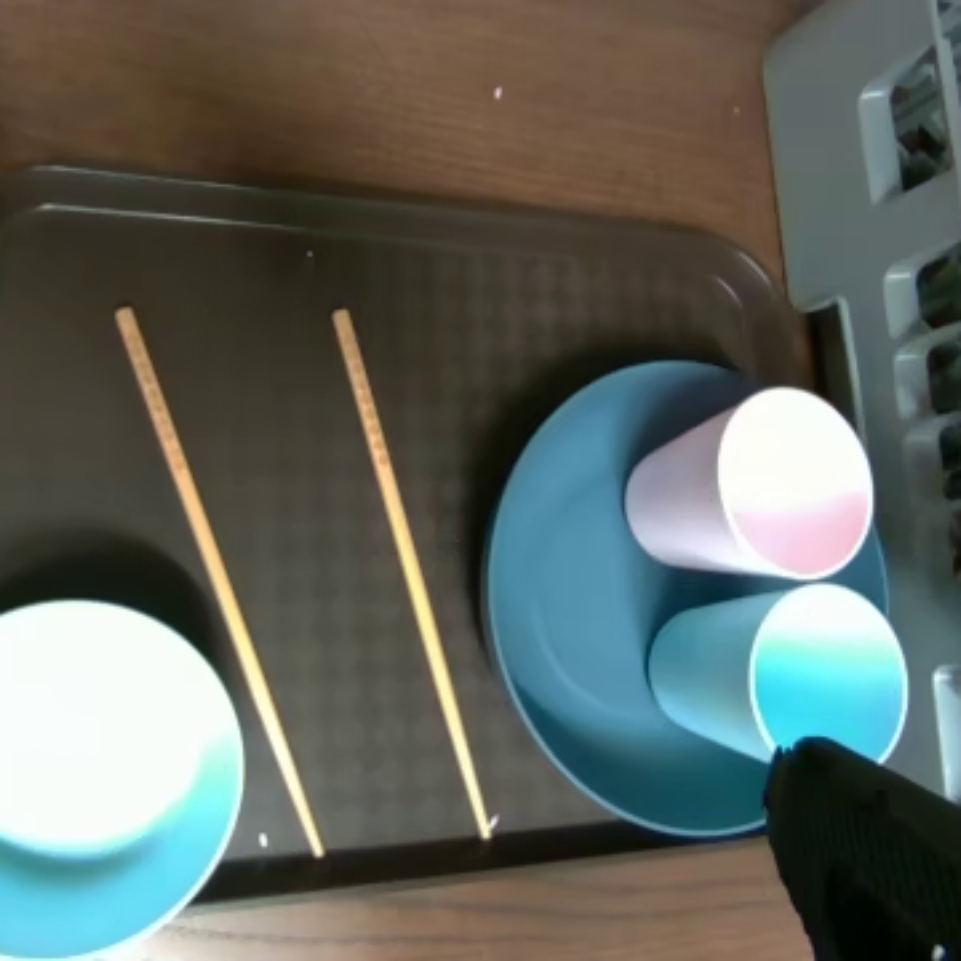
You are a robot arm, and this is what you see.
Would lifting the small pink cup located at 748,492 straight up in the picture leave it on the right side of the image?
yes
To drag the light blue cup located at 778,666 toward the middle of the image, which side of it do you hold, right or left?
left
